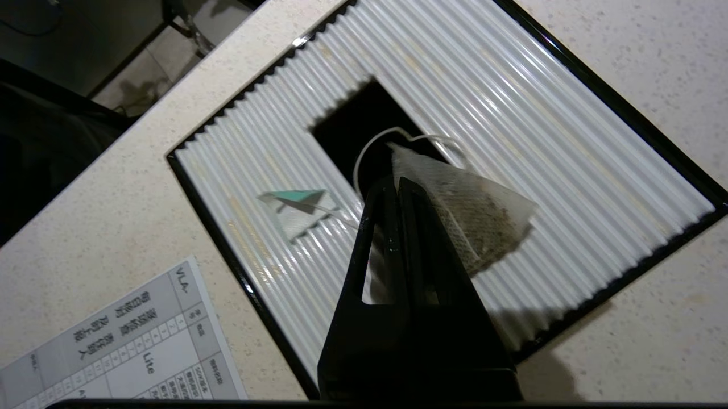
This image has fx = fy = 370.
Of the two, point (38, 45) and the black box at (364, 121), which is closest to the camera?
It looks like the black box at (364, 121) is nearer.
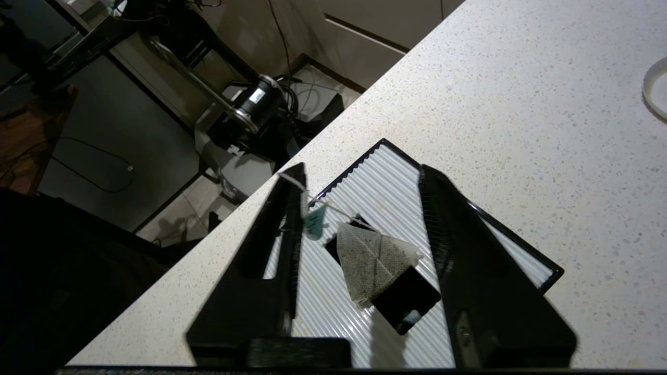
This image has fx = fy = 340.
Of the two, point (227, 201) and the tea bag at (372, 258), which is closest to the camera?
It looks like the tea bag at (372, 258) is nearer.
